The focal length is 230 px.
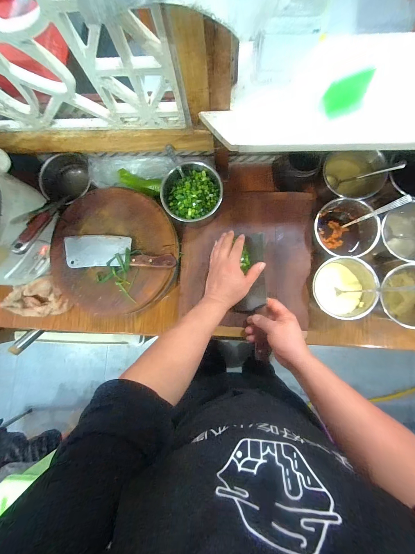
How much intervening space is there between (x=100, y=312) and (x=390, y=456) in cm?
56.3

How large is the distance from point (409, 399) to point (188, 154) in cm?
160.6

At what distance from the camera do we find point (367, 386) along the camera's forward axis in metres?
1.265

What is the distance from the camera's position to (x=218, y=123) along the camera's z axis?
1.224 ft

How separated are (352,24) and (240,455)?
2219 mm

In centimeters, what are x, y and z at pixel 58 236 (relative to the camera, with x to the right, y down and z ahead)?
(-35.7, -9.7, 54.8)

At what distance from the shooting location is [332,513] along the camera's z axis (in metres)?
0.194

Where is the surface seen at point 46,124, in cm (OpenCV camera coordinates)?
(-32.0, -30.3, 45.4)

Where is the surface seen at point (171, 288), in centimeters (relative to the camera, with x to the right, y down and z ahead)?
(-9.3, 2.9, 59.7)

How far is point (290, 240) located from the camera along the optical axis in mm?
536

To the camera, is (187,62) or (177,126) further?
(177,126)

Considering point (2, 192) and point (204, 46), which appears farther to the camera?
point (2, 192)

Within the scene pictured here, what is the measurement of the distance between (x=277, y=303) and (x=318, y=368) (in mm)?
144

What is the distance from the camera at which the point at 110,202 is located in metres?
0.536

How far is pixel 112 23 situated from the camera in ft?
0.913

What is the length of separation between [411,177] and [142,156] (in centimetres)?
65.2

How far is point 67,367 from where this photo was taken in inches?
54.58

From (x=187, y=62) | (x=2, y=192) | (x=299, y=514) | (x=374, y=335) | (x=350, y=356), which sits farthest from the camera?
(x=350, y=356)

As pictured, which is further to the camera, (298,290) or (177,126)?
(298,290)

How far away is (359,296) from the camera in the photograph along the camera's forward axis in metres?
0.528

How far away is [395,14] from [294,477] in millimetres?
2331

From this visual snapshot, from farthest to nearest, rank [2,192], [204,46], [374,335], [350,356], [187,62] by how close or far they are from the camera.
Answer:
1. [350,356]
2. [374,335]
3. [2,192]
4. [187,62]
5. [204,46]

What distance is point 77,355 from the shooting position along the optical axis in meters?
1.337
